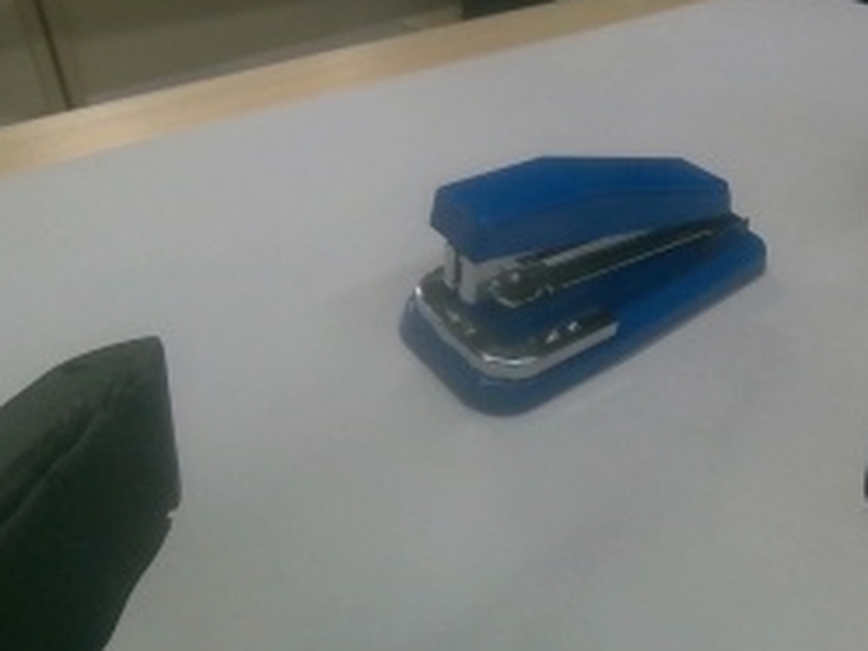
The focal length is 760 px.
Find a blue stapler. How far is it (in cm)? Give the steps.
Pixel: (596, 243)
Opposite edges: (412, 344), (703, 169)
Apparent size = sqrt((703 - 412)^2 + (344 - 169)^2) = 340 px
Physical size ≈ 11.6 cm
Distance from the camera = focal length * physical size / apparent size = 760 * 11.6 / 340 = 25.9 cm
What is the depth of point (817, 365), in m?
0.242
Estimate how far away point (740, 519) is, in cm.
19.7
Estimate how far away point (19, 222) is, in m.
0.294
